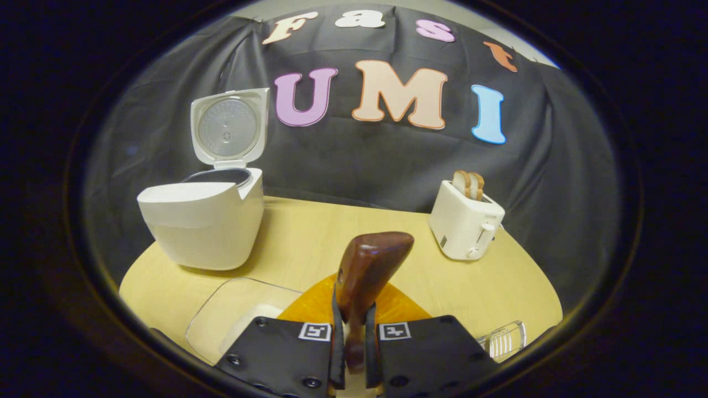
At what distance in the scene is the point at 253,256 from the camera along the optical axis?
324mm

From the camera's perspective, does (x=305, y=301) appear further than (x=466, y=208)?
No

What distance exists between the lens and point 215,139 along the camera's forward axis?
1.096 feet

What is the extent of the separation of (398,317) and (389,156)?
62.2cm

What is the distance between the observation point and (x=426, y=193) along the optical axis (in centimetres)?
66.6

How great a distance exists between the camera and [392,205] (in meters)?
0.709

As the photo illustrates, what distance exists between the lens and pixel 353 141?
62.0 centimetres

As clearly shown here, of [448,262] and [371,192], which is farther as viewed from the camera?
[371,192]

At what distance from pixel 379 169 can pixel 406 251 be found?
60.6cm

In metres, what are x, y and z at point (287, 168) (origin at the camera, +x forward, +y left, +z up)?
(0.694, 0.282, 0.167)

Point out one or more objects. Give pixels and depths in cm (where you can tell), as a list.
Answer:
- white toaster [466, 226]: 34.0 cm
- clear container [232, 309]
- wooden table [332, 232]: 45.3 cm
- wooden spoon [368, 271]: 7.3 cm

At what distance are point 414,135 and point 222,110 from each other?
0.626 meters

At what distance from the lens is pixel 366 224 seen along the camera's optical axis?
1.664ft

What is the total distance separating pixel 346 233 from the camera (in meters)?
0.458

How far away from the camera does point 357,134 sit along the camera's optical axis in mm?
608

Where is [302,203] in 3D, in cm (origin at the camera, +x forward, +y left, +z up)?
(58.9, 17.7, 0.1)

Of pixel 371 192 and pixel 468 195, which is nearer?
pixel 468 195

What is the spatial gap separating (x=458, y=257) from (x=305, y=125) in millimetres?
710
